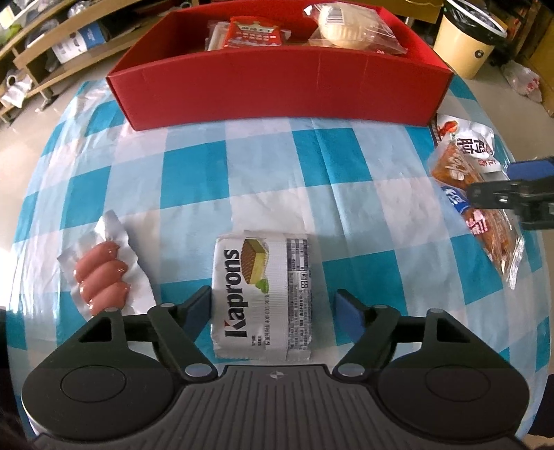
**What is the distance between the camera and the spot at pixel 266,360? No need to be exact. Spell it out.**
five inches

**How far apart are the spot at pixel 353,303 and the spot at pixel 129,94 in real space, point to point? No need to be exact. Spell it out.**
nine inches

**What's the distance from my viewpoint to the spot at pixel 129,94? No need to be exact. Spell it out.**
seven inches

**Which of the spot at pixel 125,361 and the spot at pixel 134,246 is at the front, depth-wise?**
the spot at pixel 125,361

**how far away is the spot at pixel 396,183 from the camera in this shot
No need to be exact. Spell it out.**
seven inches

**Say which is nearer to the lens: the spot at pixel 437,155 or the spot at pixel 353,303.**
the spot at pixel 353,303

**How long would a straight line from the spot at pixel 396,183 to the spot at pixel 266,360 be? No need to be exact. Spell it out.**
six inches

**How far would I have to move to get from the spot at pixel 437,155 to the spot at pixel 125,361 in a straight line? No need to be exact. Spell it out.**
nine inches

